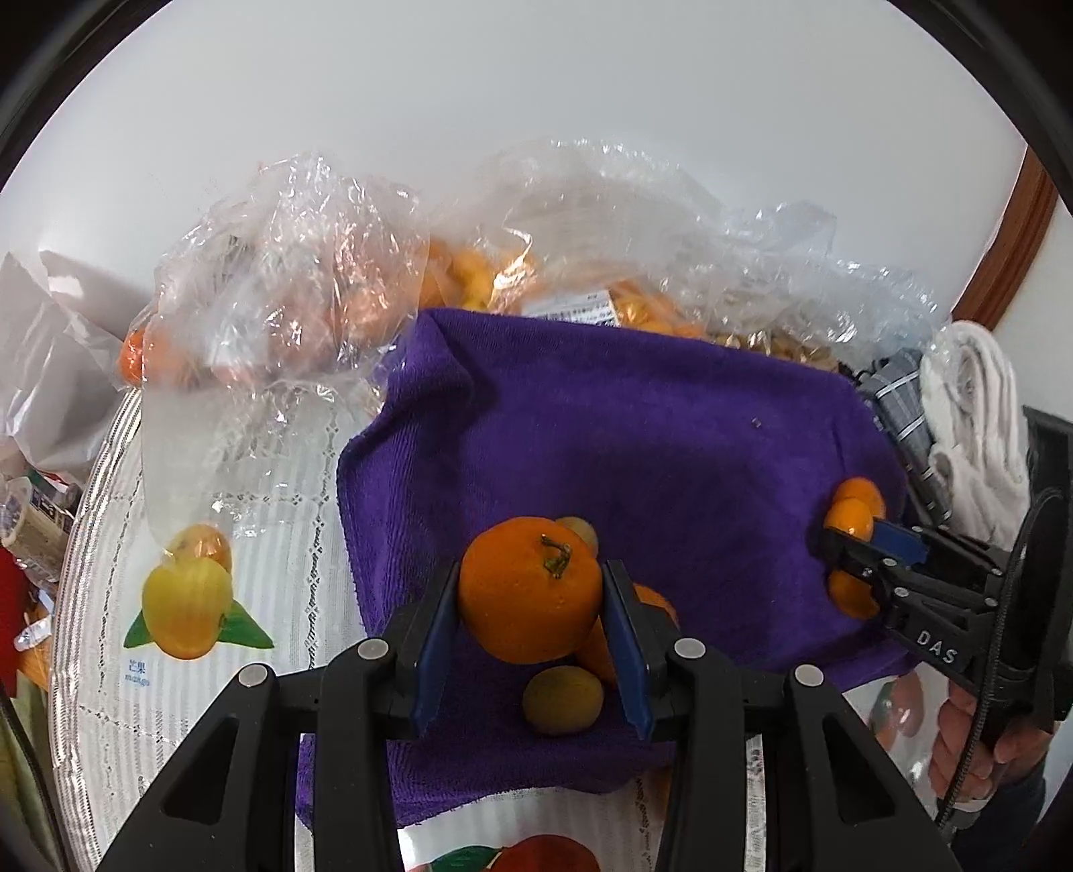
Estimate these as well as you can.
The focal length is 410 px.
Is the orange seen at (530, 588) less than 1.8 cm in width?
Answer:
No.
Measured from the camera, is the orange seen at (530, 588) closer or farther than the purple towel seen at (705, 461)?
Answer:
Closer.
In comparison with the purple towel seen at (705, 461), is the orange seen at (530, 588) positioned left or right in the photo?
Answer:
Left.
